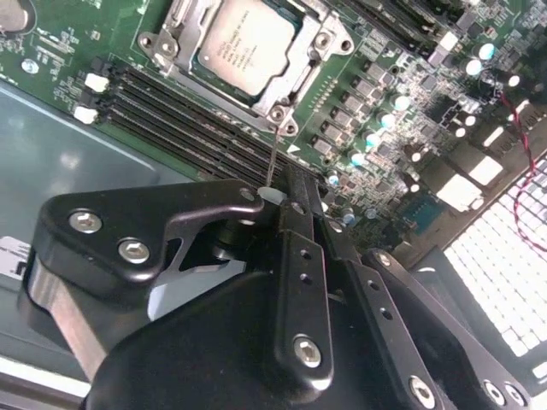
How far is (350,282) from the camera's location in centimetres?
9.2

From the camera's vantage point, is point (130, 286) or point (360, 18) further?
point (360, 18)

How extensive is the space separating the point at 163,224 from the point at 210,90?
0.458ft

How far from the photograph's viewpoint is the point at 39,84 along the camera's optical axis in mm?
200

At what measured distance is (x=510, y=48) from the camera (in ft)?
0.624

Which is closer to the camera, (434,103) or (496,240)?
(496,240)

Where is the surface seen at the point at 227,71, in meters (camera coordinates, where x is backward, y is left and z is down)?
(-0.188, 0.025, -0.074)

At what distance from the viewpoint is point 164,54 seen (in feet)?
0.607

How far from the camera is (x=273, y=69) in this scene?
0.188 m

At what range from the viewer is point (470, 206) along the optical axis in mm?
207

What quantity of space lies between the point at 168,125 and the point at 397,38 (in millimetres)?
142

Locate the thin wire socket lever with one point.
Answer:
(272, 157)

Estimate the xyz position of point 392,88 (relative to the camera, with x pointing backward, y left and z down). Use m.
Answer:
(-0.201, -0.072, -0.069)

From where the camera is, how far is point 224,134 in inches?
8.39

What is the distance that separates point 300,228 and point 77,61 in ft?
0.567

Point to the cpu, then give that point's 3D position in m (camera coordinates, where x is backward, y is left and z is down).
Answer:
(246, 43), at (-0.181, 0.014, -0.086)

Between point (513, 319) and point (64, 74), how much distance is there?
10.71 inches

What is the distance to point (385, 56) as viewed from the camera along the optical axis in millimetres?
193

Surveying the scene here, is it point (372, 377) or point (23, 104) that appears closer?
point (372, 377)
